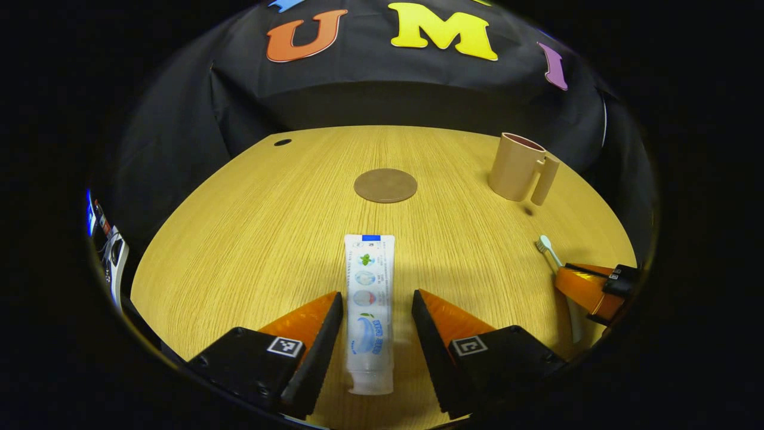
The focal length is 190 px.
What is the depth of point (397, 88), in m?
0.44
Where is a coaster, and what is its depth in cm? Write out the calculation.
Pixel: (385, 186)
Opposite edges: (353, 185), (417, 185)
Size in the image = 417 - 353 = 64 px
True size ≈ 9.3 cm
Distance = focal length * true size / size in the image = 190 * 9.3 / 64 = 27.6 cm
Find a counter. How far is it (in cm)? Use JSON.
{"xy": [250, 238], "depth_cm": 18.7}
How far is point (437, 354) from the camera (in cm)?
7.0
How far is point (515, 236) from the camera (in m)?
0.19
